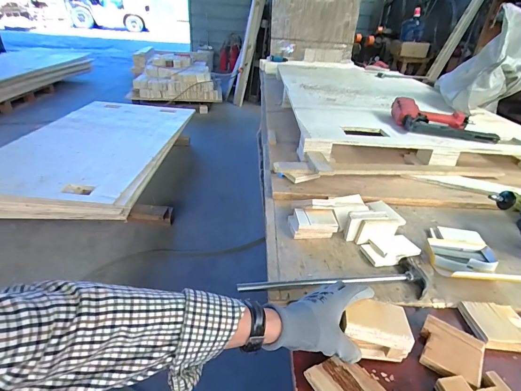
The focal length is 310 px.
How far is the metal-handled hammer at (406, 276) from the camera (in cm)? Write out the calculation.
Edge pixels: (238, 283), (427, 287)
True size across the line of sight ≈ 35.5 cm
Size in pixels = √((427 - 238)² + (287 - 283)²) = 189 px
Depth = focal length × true size / size in pixels = 310 × 35.5 / 189 = 58.2 cm
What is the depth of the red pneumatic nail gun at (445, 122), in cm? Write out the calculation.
Edge pixels: (391, 108), (500, 139)
True size across the line of sight ≈ 41.2 cm
Size in pixels = √((500 - 391)² + (139 - 108)²) = 113 px
Depth = focal length × true size / size in pixels = 310 × 41.2 / 113 = 113.0 cm
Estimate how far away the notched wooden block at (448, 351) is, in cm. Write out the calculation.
Edge pixels: (420, 333), (483, 364)
True size across the line of sight ≈ 10.8 cm
Size in pixels = √((483 - 420)² + (364 - 333)²) = 70 px
Depth = focal length × true size / size in pixels = 310 × 10.8 / 70 = 47.8 cm
